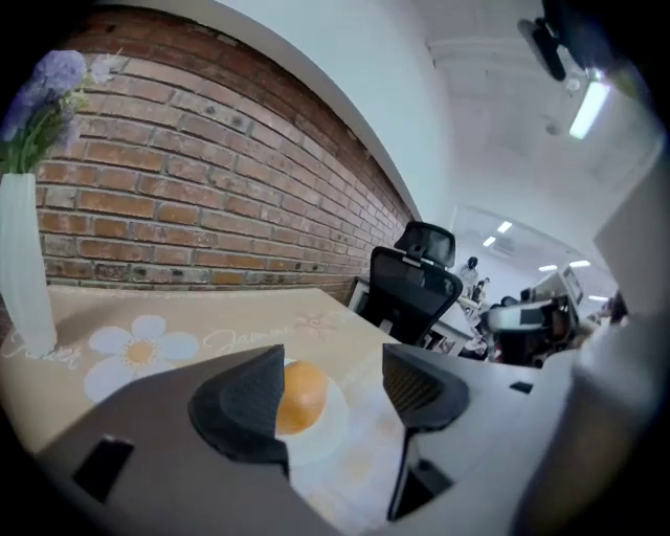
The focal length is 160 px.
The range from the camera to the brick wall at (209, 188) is 34.9 centimetres.
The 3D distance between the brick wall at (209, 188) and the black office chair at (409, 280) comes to 90.1 centimetres.
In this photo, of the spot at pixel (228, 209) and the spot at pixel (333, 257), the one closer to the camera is the spot at pixel (228, 209).
